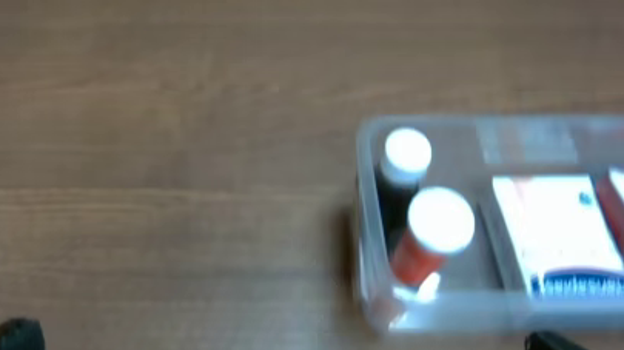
Check whether the width of the white cap located at 441,215 is under 8 centimeters. Yes
